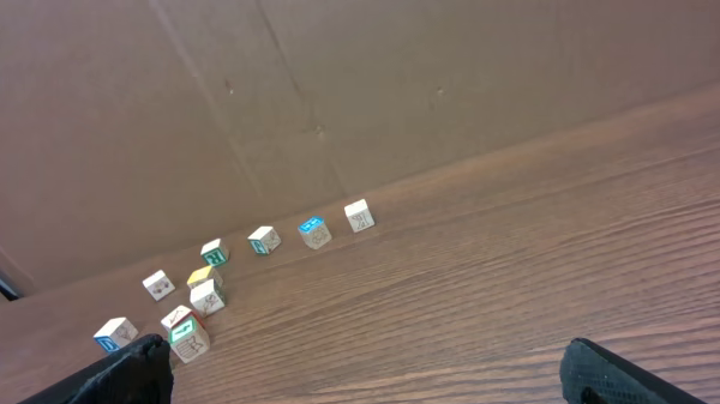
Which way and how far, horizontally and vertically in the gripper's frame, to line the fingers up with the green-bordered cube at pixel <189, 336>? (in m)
The gripper should go 0.20 meters to the left and 0.22 meters down.
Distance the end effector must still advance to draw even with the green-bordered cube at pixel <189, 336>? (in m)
About 0.25 meters, forward only.
